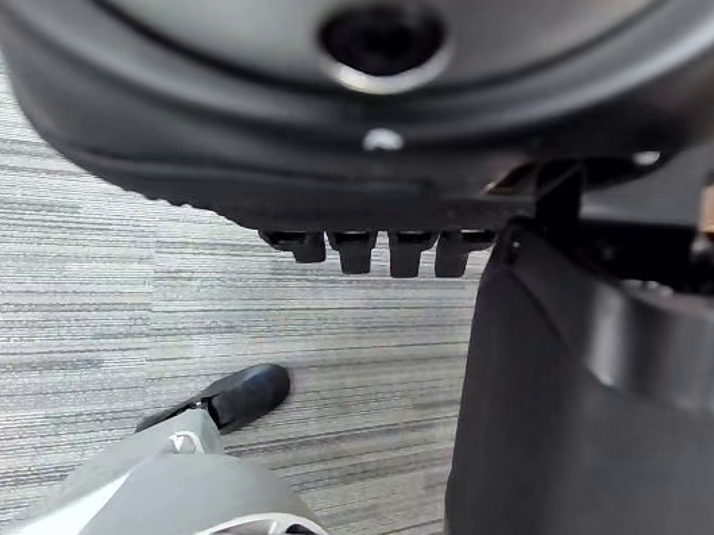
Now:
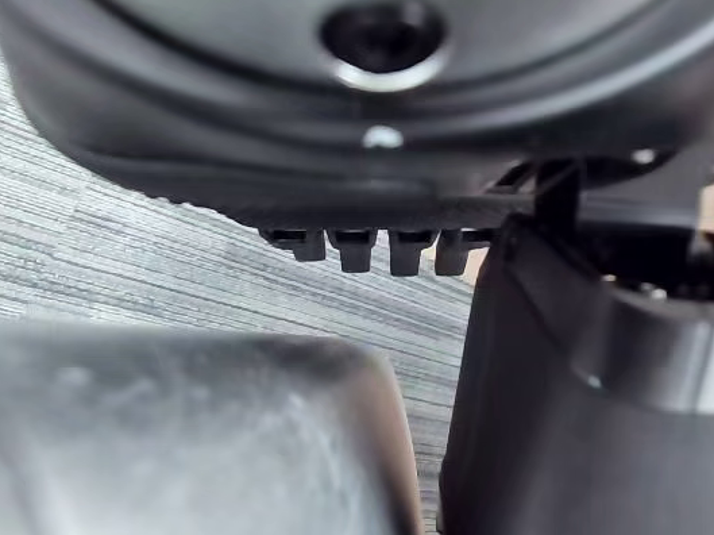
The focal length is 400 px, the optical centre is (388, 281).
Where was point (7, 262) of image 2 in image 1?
[124, 325]
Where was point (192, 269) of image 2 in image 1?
[250, 290]
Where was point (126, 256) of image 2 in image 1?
[201, 295]
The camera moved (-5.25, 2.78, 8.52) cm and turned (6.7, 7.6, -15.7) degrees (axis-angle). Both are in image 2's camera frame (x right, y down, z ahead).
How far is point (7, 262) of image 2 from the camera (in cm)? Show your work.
Same point in image 1: (124, 325)
Lens distortion: small
Without the rotation = (124, 325) rotated by (-6.7, -7.6, 15.7) degrees = (28, 290)
Shift in y = 290 - 262 = 28 px
Pixels from centre = 290 - 281 = 9 px
Depth = (focal length * move down - pixels from centre * move ahead) / shift = (400 * 2.78 - 9 * 8.52) / 28 = (1112 - 76.68) / 28 = 1035.32 / 28 = 37.0 cm
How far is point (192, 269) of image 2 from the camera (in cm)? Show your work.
Same point in image 1: (250, 290)
Lens distortion: small
Without the rotation = (250, 290) rotated by (-6.7, -7.6, 15.7) degrees = (184, 291)
Shift in y = 291 - 269 = 22 px
Pixels from centre = 291 - 281 = 10 px
Depth = (focal length * move down - pixels from centre * move ahead) / shift = (400 * 2.78 - 10 * 8.52) / 22 = (1112 - 85.2) / 22 = 1026.8 / 22 = 46.7 cm
